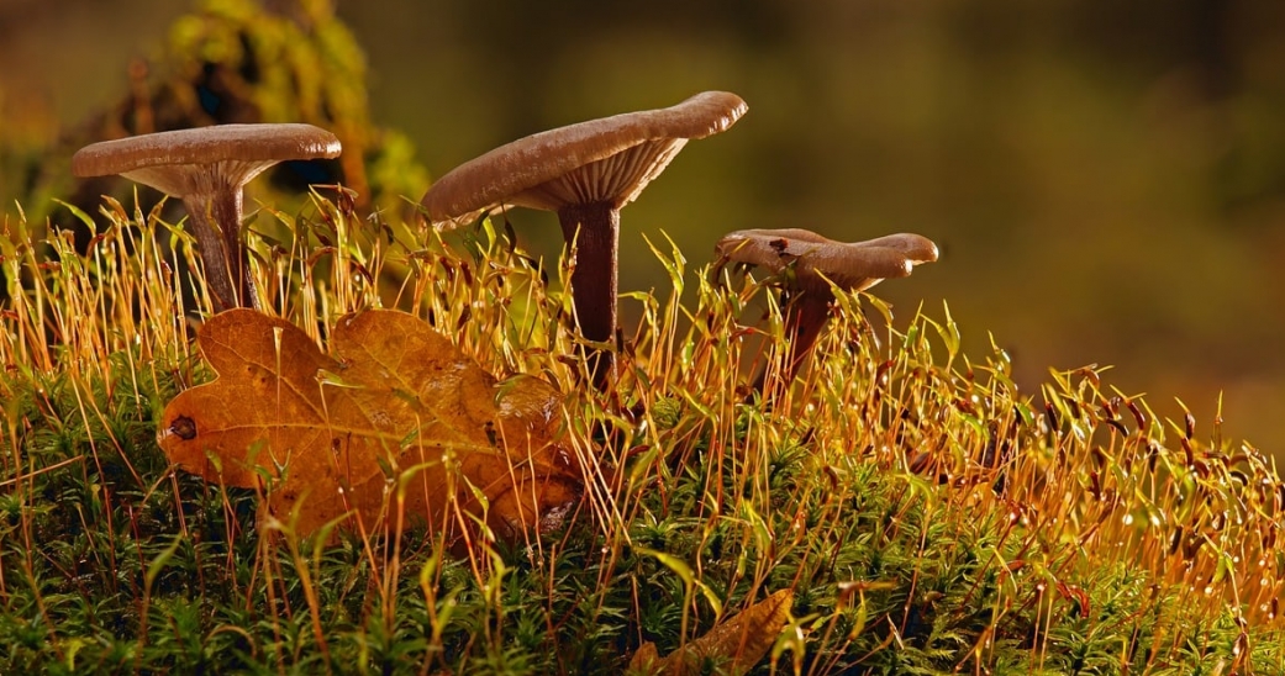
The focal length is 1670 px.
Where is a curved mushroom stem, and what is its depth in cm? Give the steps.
Location: (594, 278)
Edges: (589, 205), (601, 389)
Apparent size = √((601 − 589)² + (389 − 205)²) = 184 px
Actual size ≈ 3.3 cm
Depth = focal length × actual size ÷ apparent size = 1670 × 3.3 ÷ 184 = 30.0 cm
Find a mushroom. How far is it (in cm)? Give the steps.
Location: (583, 189)
Edges: (436, 225), (744, 101)
Apparent size = √((744 − 436)² + (225 − 101)²) = 332 px
Actual size ≈ 5.5 cm
Depth = focal length × actual size ÷ apparent size = 1670 × 5.5 ÷ 332 = 27.7 cm
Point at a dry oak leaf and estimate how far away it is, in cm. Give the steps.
Location: (370, 428)
Edges: (169, 401), (578, 474)
Apparent size = √((578 − 169)² + (474 − 401)²) = 415 px
Actual size ≈ 6.6 cm
Depth = focal length × actual size ÷ apparent size = 1670 × 6.6 ÷ 415 = 26.6 cm
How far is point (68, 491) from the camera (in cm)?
27.3
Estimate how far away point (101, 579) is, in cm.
26.0
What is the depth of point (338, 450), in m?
0.264
